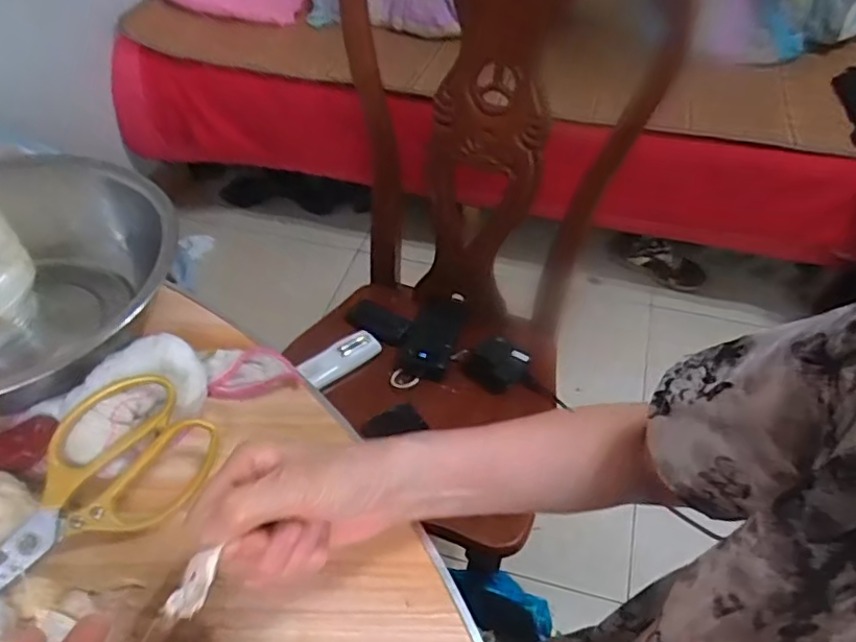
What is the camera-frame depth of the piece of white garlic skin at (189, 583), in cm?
31.1
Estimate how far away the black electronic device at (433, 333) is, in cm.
93.7
